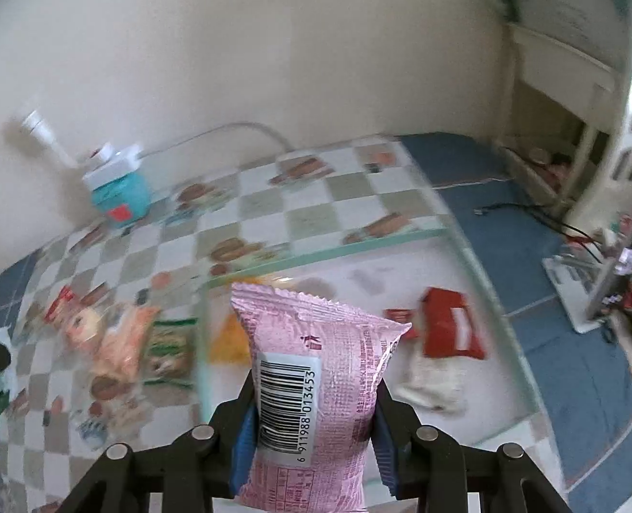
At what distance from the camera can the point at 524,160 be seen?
0.50 m

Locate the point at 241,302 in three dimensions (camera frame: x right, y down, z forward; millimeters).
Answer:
(-25, 15, 97)

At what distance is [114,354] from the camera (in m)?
0.26

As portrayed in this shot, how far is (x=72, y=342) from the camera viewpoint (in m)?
0.27

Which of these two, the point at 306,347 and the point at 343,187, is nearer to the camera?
the point at 306,347

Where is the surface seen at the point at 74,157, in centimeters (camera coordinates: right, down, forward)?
(-43.4, -20.2, 38.5)

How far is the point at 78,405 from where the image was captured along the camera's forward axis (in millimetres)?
251

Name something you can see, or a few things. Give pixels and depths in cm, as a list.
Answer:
- pink packet [313, 393]: 8.3 cm

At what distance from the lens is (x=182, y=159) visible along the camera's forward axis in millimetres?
474

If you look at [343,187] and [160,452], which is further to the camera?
[343,187]

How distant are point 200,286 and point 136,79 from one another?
352mm

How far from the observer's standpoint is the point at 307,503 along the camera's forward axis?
8.3 centimetres

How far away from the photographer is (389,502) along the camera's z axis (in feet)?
0.59

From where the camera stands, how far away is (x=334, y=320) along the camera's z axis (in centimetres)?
9.8

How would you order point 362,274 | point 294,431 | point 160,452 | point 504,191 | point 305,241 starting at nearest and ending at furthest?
point 160,452 < point 294,431 < point 362,274 < point 305,241 < point 504,191

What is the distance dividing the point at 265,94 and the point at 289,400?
18.73 inches

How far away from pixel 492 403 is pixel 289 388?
0.802 feet

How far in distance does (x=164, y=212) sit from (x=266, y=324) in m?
0.45
